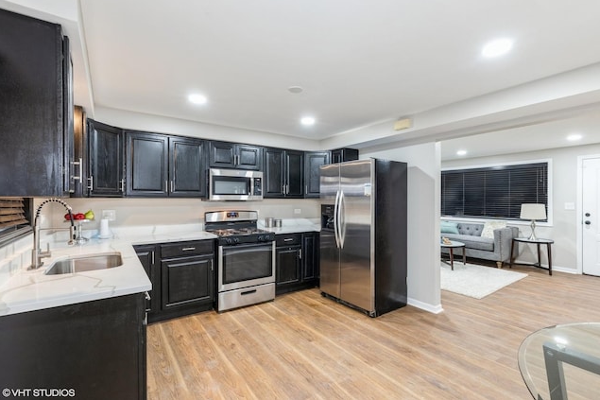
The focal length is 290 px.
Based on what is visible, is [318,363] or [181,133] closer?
[318,363]

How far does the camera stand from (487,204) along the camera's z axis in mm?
6574

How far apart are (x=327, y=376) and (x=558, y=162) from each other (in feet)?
19.9

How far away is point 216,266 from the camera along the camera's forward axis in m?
3.47

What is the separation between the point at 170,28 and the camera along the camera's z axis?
1702mm

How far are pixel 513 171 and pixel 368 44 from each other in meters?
5.90

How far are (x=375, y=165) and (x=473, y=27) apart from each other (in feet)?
5.73

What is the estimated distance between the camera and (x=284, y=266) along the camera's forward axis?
4.04 metres

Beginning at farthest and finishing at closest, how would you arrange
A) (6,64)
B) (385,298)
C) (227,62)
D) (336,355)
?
(385,298)
(336,355)
(227,62)
(6,64)

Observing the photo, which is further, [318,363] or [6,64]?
[318,363]

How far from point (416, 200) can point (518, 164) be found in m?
3.97

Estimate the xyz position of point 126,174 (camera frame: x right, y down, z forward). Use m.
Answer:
(-1.94, -0.28, 3.19)

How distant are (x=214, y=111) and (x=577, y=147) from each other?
6.37 m

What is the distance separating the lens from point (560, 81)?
223 centimetres

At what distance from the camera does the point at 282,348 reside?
2633 millimetres

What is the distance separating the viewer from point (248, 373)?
225 cm

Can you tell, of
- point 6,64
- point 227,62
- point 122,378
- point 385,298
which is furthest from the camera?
point 385,298

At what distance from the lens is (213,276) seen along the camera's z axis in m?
3.44

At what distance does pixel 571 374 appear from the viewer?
1300 millimetres

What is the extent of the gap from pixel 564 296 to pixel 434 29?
14.5ft

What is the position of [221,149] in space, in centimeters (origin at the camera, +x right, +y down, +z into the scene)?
(-105, -67, 383)

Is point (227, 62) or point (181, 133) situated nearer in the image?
point (227, 62)

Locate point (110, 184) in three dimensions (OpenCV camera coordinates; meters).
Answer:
(-2.00, -0.16, 3.02)
